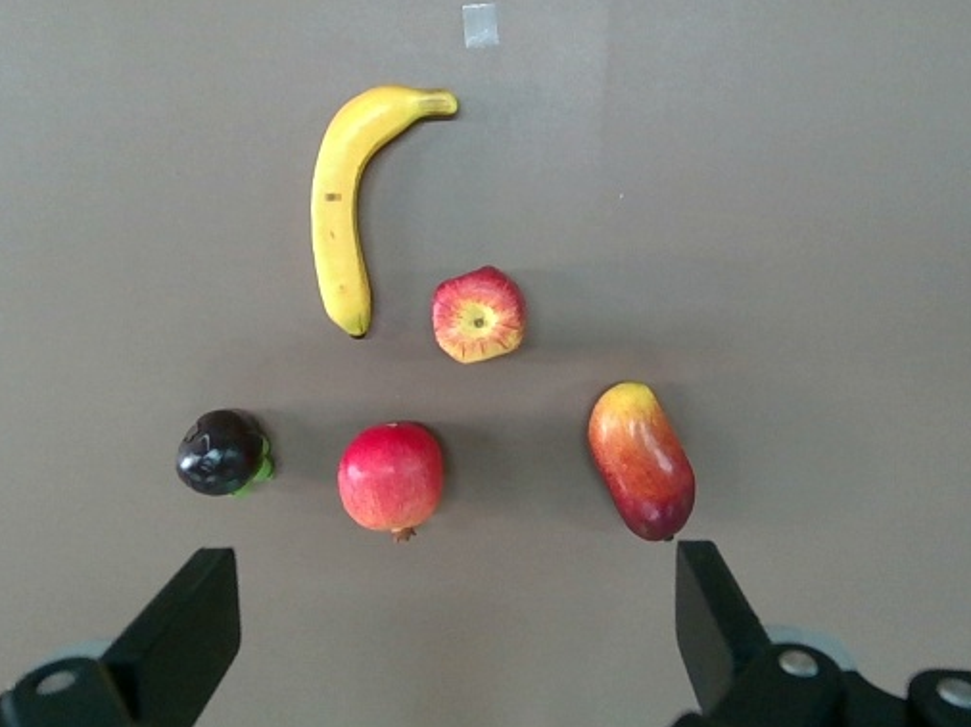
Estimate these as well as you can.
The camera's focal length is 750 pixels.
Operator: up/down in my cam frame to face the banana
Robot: Up
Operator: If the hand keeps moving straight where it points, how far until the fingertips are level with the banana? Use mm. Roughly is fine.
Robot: Around 370 mm
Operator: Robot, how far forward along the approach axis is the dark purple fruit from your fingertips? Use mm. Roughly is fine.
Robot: Around 368 mm
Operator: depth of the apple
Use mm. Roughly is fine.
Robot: Around 510 mm
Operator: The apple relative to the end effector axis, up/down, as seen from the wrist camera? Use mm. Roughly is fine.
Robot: Up by 8 mm
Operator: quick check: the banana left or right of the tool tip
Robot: Left
